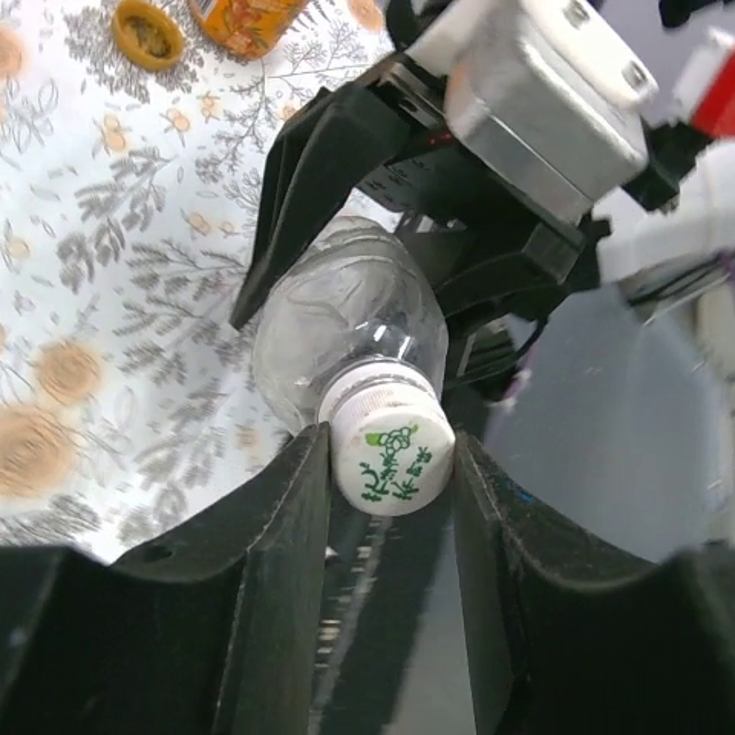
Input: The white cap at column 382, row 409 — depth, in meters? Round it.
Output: 0.13 meters.
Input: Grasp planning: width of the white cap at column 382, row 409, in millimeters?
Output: 27 millimeters.
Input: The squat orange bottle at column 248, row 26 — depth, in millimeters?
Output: 386 millimeters.
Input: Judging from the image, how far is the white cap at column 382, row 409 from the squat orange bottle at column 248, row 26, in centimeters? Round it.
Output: 36 centimeters.
